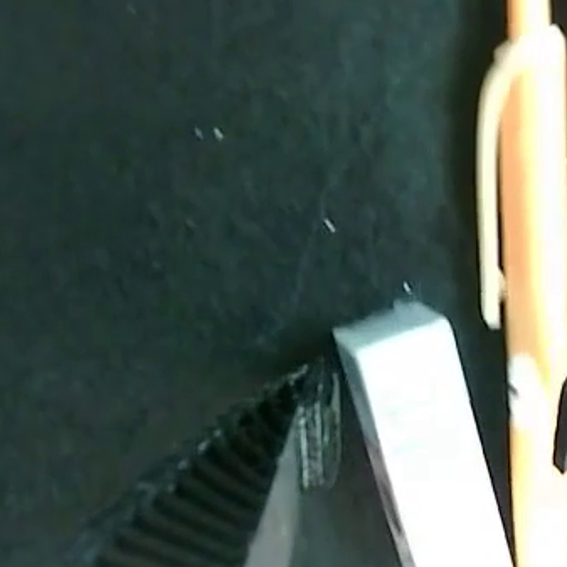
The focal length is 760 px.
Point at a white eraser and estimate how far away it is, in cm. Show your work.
Location: (419, 502)
Edge pixels: (384, 501), (488, 471)
Span in pixels = √((488 - 384)² + (501 - 471)²) = 108 px
Physical span ≈ 1.9 cm
Depth = focal length × physical span / span in pixels = 760 × 1.9 / 108 = 13.4 cm
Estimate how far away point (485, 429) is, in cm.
15.3
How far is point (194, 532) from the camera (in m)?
0.092
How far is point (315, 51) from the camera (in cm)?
13.3
